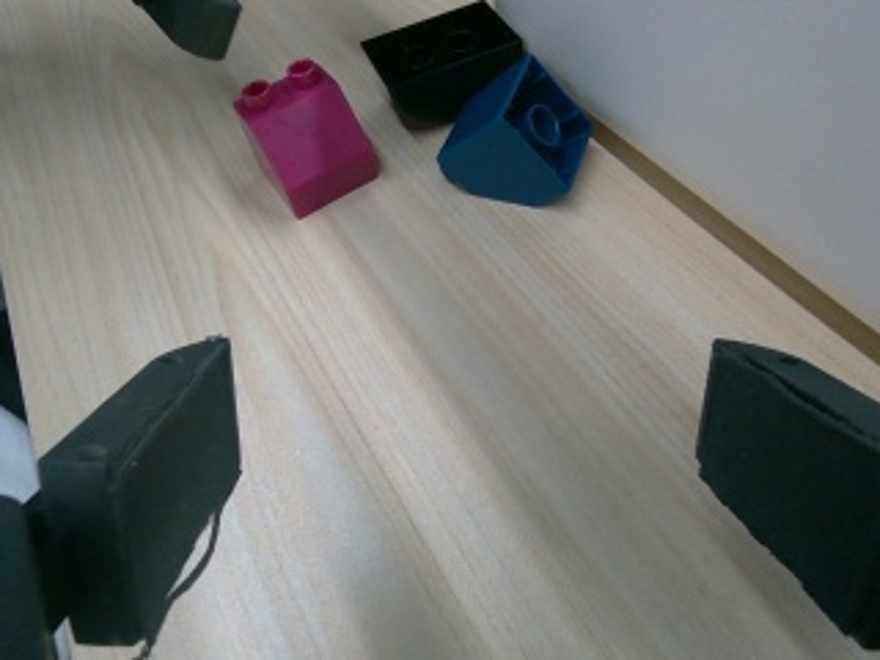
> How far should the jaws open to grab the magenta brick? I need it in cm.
3.1 cm
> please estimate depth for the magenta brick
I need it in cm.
18.7 cm
